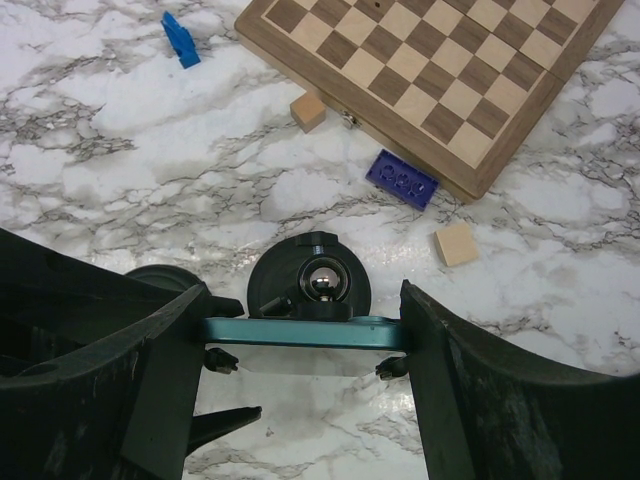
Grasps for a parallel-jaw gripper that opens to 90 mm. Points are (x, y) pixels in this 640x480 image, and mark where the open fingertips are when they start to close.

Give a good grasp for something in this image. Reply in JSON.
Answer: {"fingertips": [[425, 253], [478, 237]]}

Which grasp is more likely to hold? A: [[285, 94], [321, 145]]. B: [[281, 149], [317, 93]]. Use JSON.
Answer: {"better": "A", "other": "blocked"}

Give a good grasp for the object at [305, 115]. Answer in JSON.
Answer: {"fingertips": [[293, 98], [322, 134]]}

